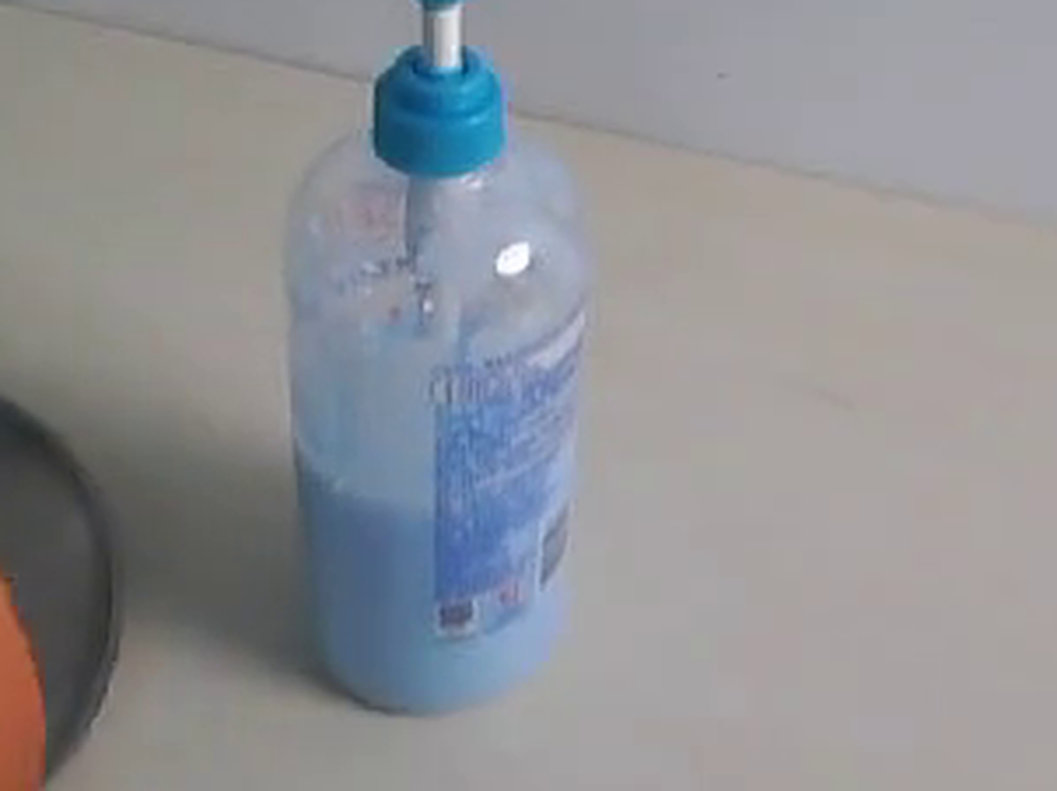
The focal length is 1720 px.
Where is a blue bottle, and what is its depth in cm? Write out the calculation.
Position in the image: (435, 446)
Endpoints: (291, 316), (588, 296)
Span in pixels = √((588 − 291)² + (316 − 296)²) = 298 px
Physical span ≈ 8.2 cm
Depth = focal length × physical span ÷ span in pixels = 1720 × 8.2 ÷ 298 = 47.3 cm
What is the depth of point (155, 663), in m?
0.562
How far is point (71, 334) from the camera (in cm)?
68.0
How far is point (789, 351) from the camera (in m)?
0.698
